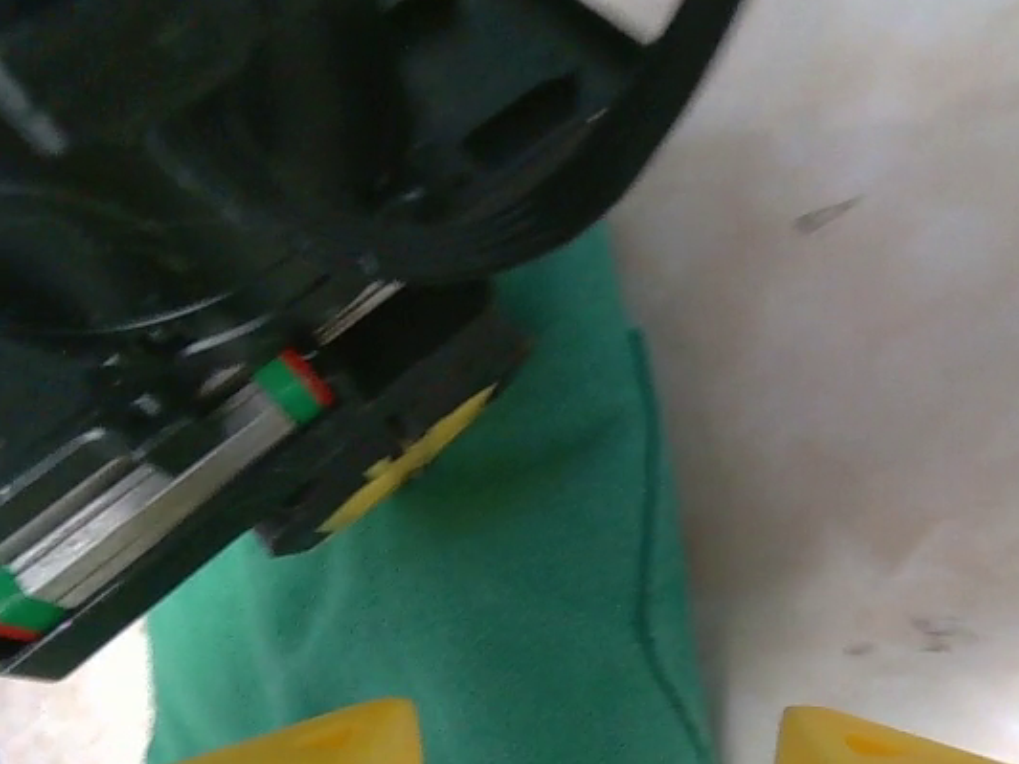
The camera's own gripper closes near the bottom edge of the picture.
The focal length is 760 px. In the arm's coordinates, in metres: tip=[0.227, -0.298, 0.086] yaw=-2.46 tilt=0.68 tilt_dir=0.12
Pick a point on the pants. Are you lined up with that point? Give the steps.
Pants: pixel (491, 630)
Going straight down, the gripper lands at: (807, 598)
Error right in the image ≈ -0.051 m
Error up in the image ≈ -0.005 m
Image right, in the arm's axes = (cos(yaw), sin(yaw)) = (cos(-2.46), sin(-2.46)) = (-0.777, -0.630)
Image up, in the arm's axes = (-sin(yaw), cos(yaw)) = (0.630, -0.777)
Move = error right · image right + error up · image up = -0.051 · (-0.777, -0.630) + (-0.005) · (0.630, -0.777) = (0.036, 0.036) m
New position = tip + move = (0.227, -0.298) + (0.036, 0.036) = (0.263, -0.262) m
Length of the move = √(0.036² + 0.036²) = 0.051 m
Lined up (within 0.02 m)? 0.051 ≥ 0.02, so no
